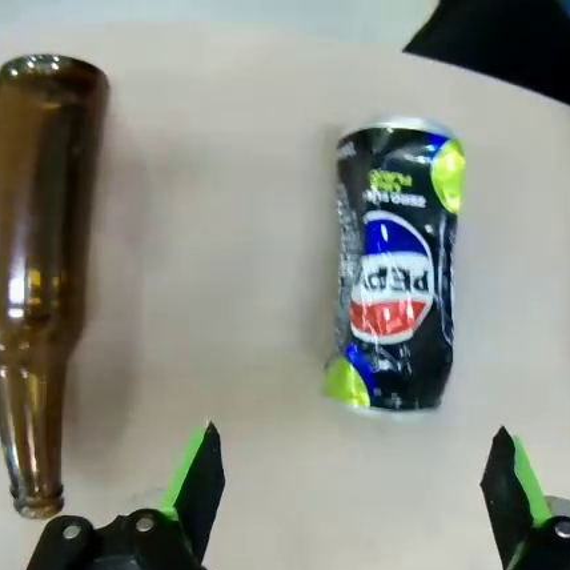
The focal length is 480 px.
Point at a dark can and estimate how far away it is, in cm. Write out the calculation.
Pixel: (400, 267)
Endpoints: (388, 411), (403, 119)
Size in pixels = √((403 - 388)² + (411 - 119)²) = 292 px
Real size ≈ 11.1 cm
Depth = focal length · real size / size in pixels = 480 · 11.1 / 292 = 18.2 cm
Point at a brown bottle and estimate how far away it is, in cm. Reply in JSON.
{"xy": [31, 253], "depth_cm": 15.9}
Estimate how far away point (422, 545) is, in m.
0.25
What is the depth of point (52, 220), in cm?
16.3
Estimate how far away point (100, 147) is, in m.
0.20
